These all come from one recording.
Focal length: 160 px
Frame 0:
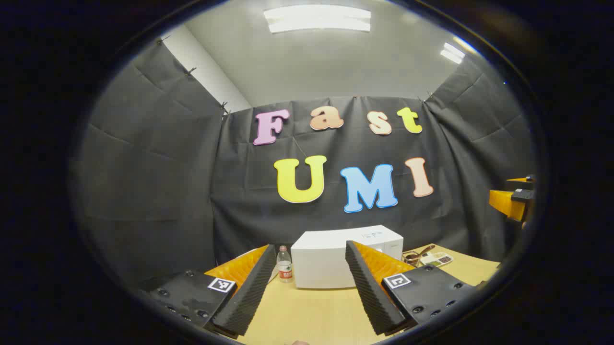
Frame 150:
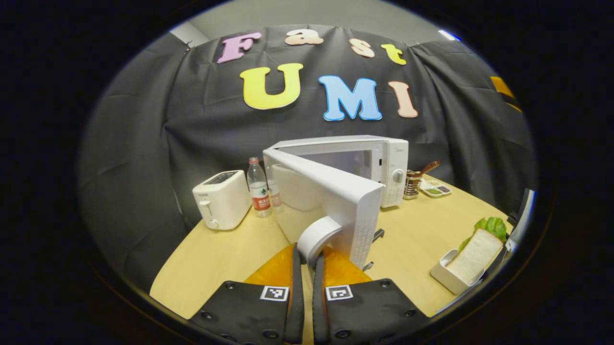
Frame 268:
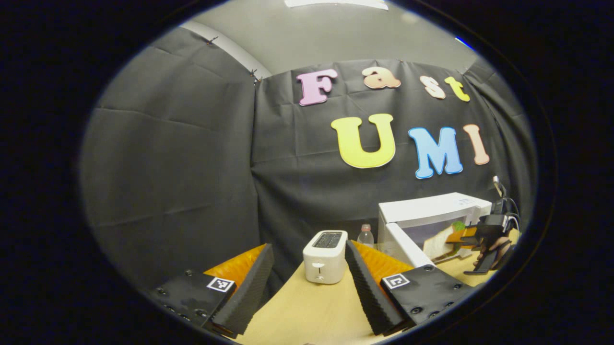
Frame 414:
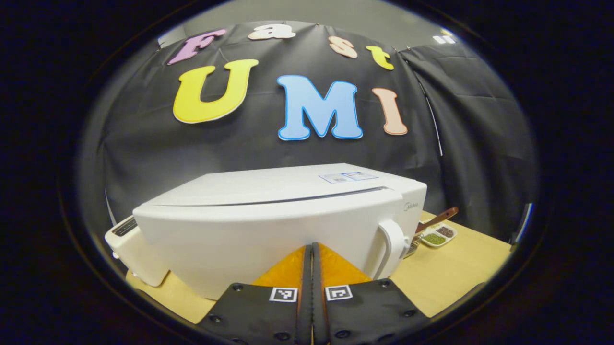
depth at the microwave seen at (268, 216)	0.129 m
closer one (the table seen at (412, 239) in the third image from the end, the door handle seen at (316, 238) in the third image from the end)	the door handle
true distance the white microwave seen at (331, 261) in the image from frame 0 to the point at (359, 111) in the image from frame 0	1.275 m
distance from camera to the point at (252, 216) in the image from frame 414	0.127 m
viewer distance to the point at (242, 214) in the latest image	0.126 m
